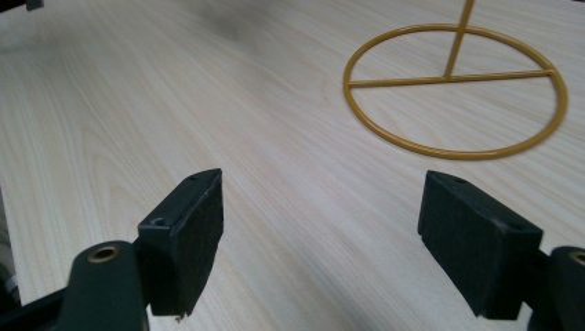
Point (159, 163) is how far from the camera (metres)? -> Point (159, 163) sits about 0.222 m away.
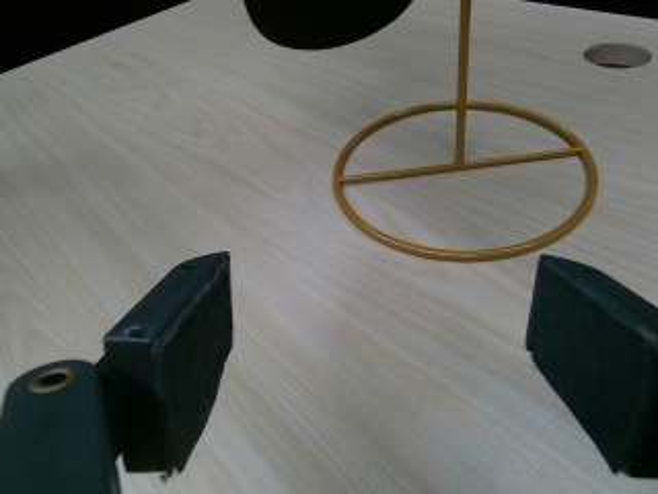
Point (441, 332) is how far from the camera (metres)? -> Point (441, 332) sits about 0.203 m away.
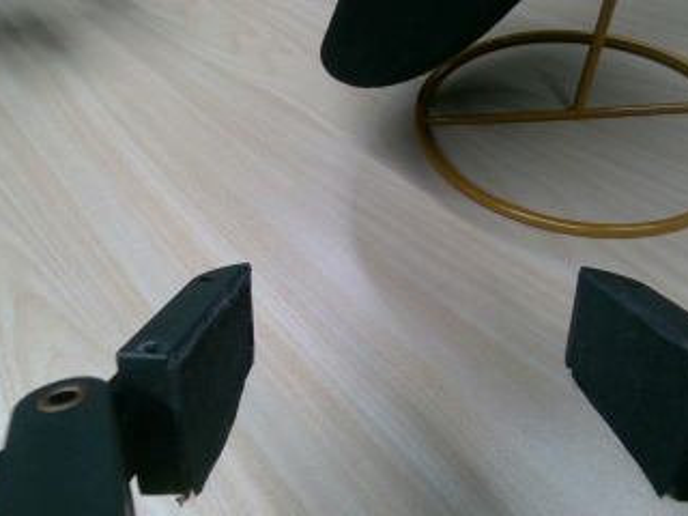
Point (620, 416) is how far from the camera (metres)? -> Point (620, 416) sits about 0.080 m away.
